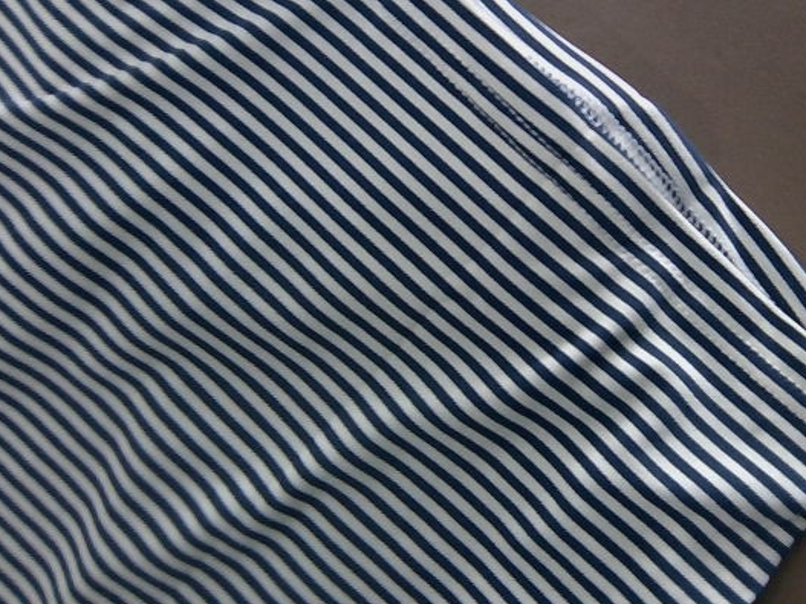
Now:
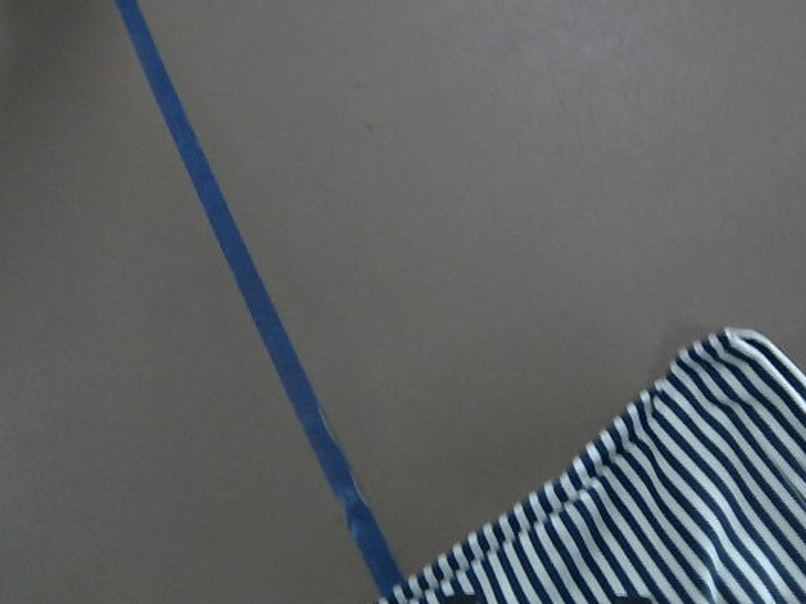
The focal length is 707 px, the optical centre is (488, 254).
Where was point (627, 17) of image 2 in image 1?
out of view
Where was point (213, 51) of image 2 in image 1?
out of view
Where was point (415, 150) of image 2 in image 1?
out of view
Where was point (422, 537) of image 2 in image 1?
out of view
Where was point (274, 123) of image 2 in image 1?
out of view
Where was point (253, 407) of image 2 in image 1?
out of view
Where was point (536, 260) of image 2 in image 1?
out of view
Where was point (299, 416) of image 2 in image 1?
out of view
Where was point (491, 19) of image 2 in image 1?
out of view
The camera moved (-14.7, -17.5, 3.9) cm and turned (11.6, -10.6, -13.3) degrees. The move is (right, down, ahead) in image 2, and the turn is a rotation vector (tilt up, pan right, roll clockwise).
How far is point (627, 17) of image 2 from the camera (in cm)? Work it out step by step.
Same point in image 1: out of view, so can't triangulate
Estimated depth ≈ 28.6 cm
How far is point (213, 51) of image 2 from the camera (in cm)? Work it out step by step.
Same point in image 1: out of view, so can't triangulate
Estimated depth ≈ 32.5 cm
